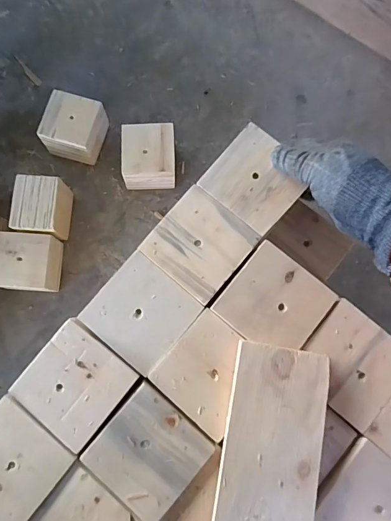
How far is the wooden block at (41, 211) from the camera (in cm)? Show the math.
Opposite edges: (45, 175), (37, 232)
True size ≈ 10.1 cm
Size in pixels = √((45 - 37)² + (232 - 175)²) = 58 px
Focal length ≈ 370 px
Depth = focal length × true size / size in pixels = 370 × 10.1 / 58 = 64.4 cm
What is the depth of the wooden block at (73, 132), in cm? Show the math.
Opposite edges: (42, 117), (105, 136)
True size ≈ 12.3 cm
Size in pixels = √((105 - 42)² + (136 - 117)²) = 66 px
Depth = focal length × true size / size in pixels = 370 × 12.3 / 66 = 69.0 cm
